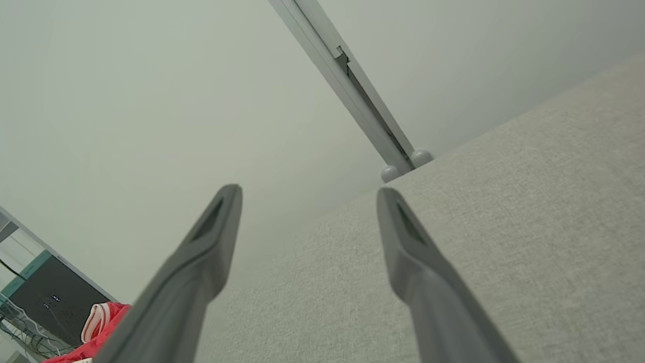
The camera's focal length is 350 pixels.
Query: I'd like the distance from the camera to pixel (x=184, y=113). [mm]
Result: Approximately 699 mm.
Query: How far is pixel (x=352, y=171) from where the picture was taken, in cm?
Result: I'd estimate 72.2 cm.
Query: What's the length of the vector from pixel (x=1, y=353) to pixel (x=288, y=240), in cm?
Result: I'd say 296.2 cm.
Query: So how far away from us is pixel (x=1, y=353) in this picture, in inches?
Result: It's 86.3 in away.
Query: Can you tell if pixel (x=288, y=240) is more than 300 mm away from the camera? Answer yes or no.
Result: Yes
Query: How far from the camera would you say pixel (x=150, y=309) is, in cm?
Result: I'd estimate 6.5 cm.
